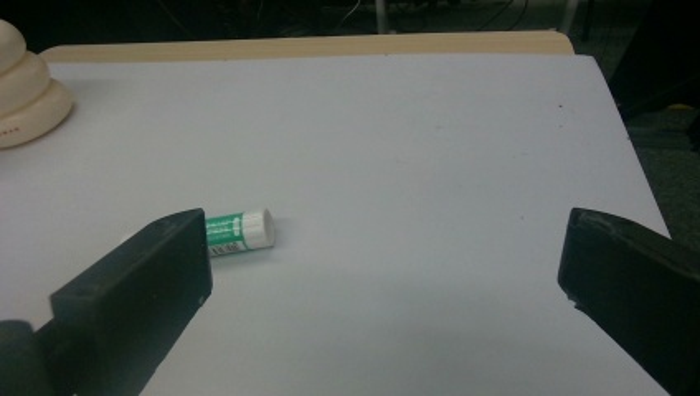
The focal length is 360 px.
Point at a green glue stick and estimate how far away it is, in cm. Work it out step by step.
Location: (240, 231)
Opposite edges: (237, 213), (243, 250)
Size in the image = √((243 - 237)² + (250 - 213)²) = 37 px
Real size ≈ 2.4 cm
Depth = focal length × real size / size in the image = 360 × 2.4 / 37 = 23.4 cm
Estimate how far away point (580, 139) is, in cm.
26.7
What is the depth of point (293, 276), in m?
0.22
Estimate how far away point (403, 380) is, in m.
0.18
